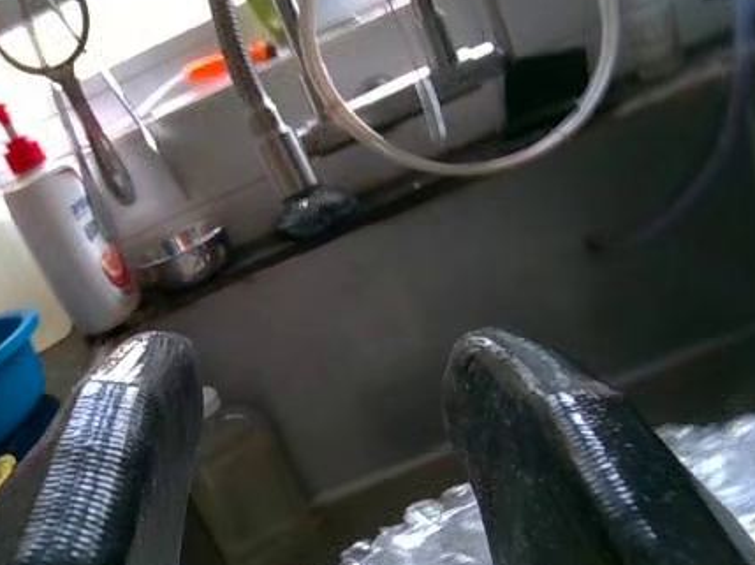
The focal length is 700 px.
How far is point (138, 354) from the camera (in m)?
0.086
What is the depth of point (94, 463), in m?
0.063
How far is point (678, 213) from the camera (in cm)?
55.1
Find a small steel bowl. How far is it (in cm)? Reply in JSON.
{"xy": [190, 256], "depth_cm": 55.3}
